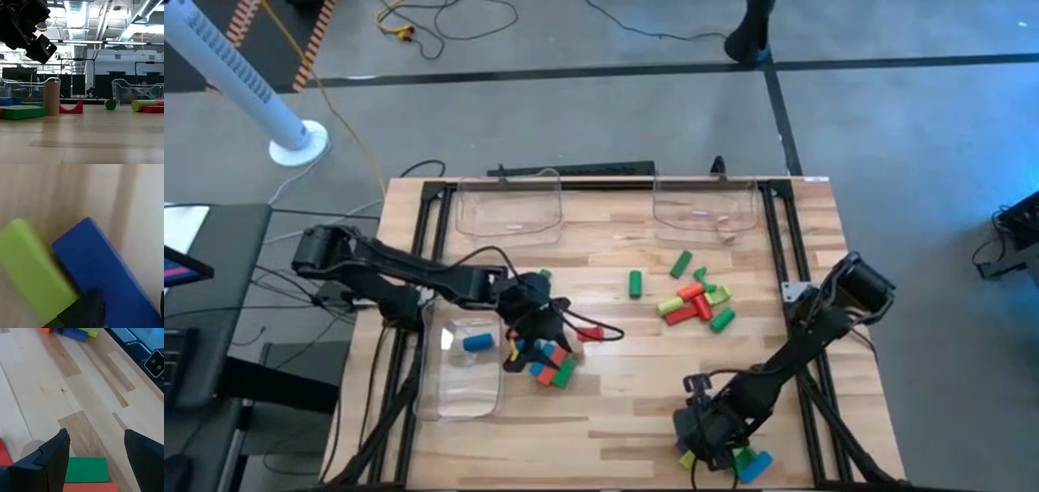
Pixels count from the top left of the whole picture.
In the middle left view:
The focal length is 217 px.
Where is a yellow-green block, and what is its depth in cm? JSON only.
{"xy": [30, 277], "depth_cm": 10.7}
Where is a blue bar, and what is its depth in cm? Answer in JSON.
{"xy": [123, 310], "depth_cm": 10.5}
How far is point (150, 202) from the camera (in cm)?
11.4
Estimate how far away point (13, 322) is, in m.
0.125
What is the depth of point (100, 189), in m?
0.115
